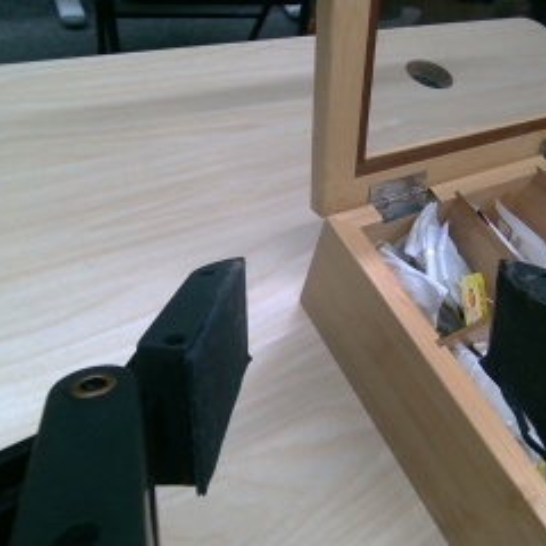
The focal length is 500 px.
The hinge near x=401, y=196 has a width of 0.7 inches.
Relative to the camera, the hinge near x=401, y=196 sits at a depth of 10.2 inches.
